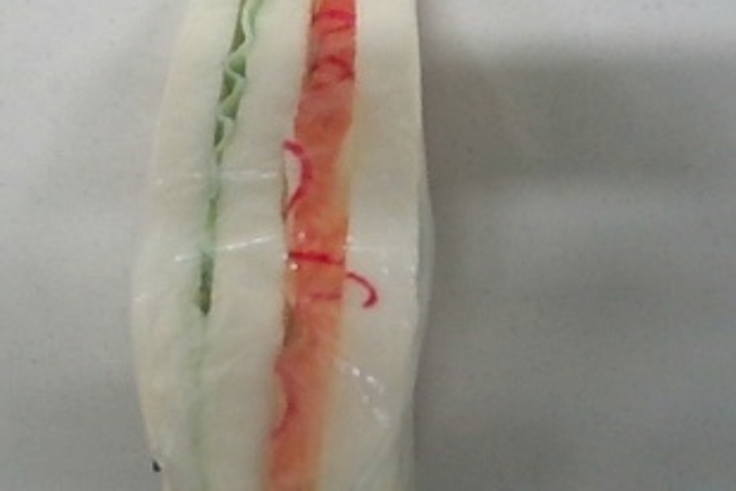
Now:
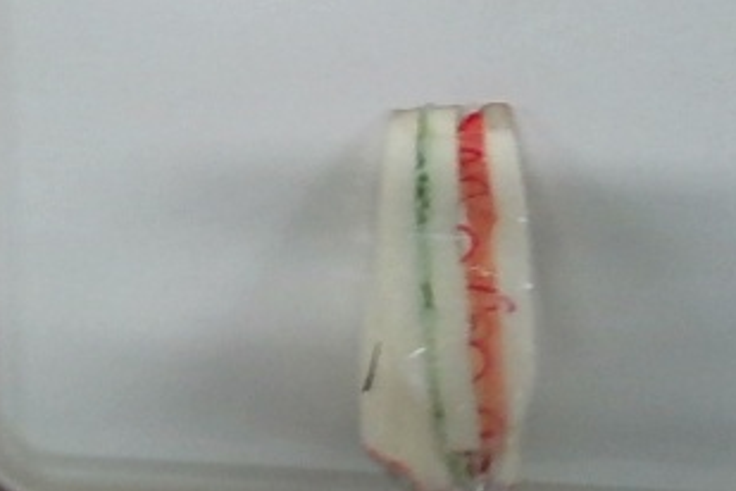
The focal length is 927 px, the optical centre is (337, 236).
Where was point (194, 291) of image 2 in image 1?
out of view
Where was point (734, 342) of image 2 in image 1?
out of view
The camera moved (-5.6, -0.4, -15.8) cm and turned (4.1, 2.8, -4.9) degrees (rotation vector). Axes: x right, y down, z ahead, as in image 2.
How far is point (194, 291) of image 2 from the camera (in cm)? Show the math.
In image 1: out of view, so can't triangulate
Depth: about 38.3 cm
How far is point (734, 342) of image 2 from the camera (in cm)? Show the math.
In image 1: out of view, so can't triangulate
Depth: about 38.6 cm
